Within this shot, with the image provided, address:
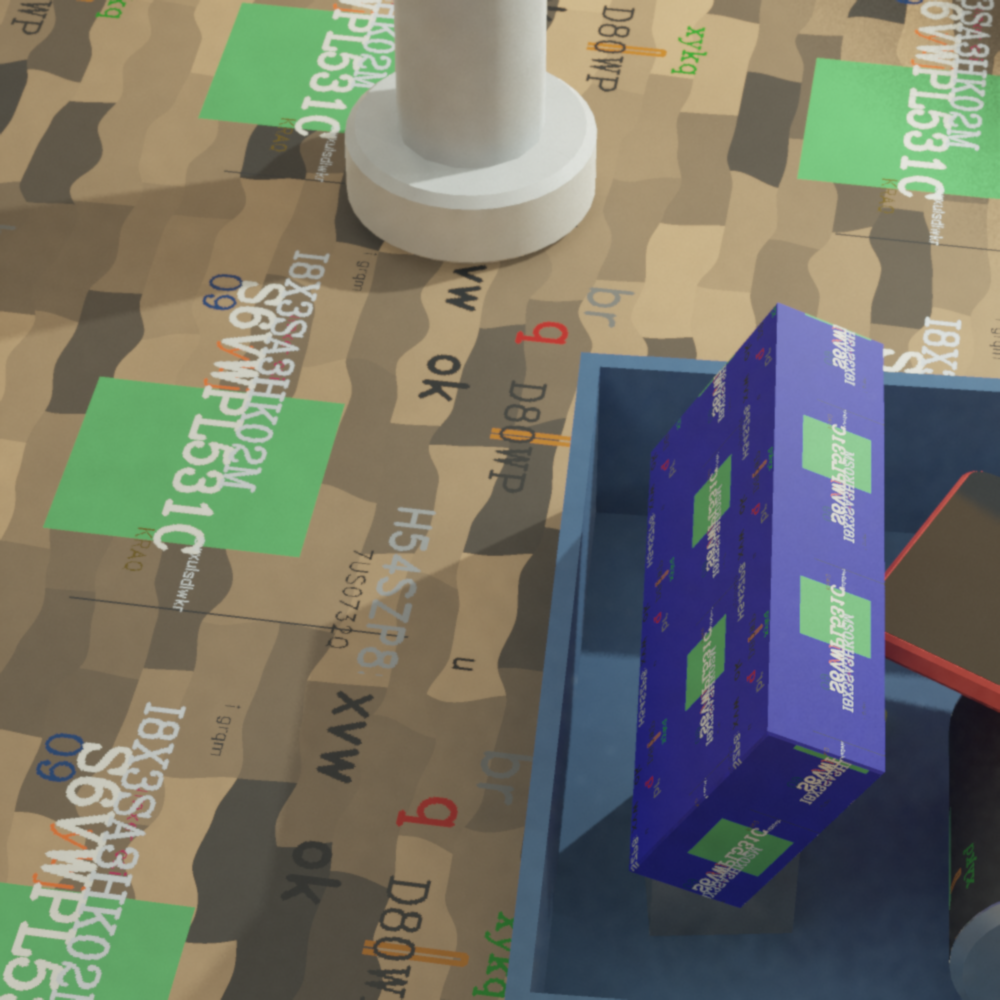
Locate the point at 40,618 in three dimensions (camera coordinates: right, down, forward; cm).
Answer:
(-16.6, 4.3, 123.8)

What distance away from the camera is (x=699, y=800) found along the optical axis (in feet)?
3.393

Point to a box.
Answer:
(762, 611)

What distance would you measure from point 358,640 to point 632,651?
0.099 meters

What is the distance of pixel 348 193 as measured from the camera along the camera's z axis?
4.621 ft

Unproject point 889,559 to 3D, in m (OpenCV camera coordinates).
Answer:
(0.143, 0.022, 1.257)

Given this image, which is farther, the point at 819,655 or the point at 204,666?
the point at 204,666

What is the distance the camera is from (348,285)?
4.515 ft

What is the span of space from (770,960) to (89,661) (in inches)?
10.76

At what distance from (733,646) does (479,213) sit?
0.361m

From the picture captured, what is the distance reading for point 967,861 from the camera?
1.080 metres

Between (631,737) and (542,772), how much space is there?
0.114 metres

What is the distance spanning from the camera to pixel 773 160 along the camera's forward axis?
1.436 meters

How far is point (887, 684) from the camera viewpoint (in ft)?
3.972

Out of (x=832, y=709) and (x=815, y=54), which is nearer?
(x=832, y=709)

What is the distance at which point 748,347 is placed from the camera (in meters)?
1.123

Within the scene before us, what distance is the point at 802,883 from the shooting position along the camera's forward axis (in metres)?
1.143

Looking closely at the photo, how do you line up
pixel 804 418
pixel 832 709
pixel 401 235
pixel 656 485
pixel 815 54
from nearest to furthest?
pixel 832 709, pixel 804 418, pixel 656 485, pixel 401 235, pixel 815 54
